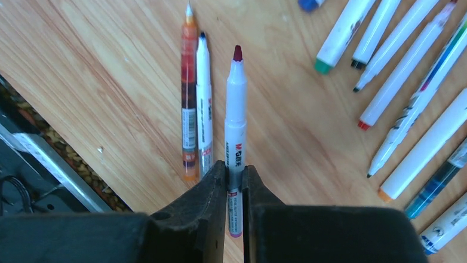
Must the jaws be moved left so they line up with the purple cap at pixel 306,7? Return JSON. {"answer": false}
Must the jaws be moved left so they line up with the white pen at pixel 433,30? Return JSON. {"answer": false}
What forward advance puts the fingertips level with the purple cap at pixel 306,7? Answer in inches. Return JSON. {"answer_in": 2.7}
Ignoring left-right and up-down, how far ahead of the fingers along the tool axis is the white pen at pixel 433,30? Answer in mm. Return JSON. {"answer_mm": 59}
